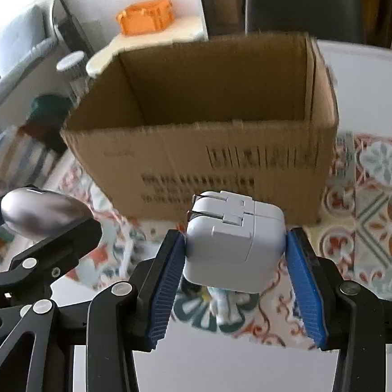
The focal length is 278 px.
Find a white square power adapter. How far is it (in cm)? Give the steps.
Location: (233, 243)
Edges: (185, 230), (280, 258)
Apparent size = sqrt((280 - 185)^2 + (258 - 230)^2) = 99 px
Physical size ≈ 4.2 cm
Distance from the camera = focal length * physical size / apparent size = 278 * 4.2 / 99 = 11.8 cm
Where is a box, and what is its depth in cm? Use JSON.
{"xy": [213, 135], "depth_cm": 19.3}
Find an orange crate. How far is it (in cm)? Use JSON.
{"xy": [145, 16], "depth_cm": 129.2}
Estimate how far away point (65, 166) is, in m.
0.407
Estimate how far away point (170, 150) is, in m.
0.210
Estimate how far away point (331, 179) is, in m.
0.332
